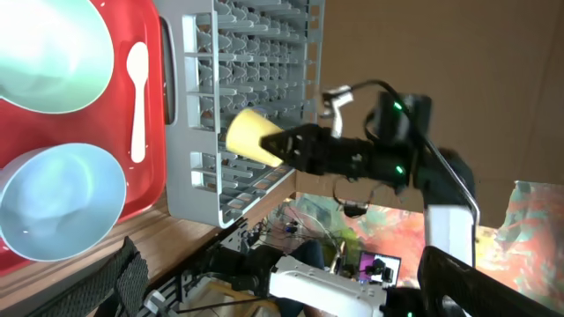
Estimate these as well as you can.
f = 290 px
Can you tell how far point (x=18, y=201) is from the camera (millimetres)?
277mm
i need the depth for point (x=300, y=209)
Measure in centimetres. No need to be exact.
296cm
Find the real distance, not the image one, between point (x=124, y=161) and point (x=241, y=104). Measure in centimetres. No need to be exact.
28cm
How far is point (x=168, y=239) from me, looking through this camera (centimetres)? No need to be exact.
49cm
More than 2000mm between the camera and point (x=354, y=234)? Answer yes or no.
Yes
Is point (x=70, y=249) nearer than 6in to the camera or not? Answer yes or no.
No
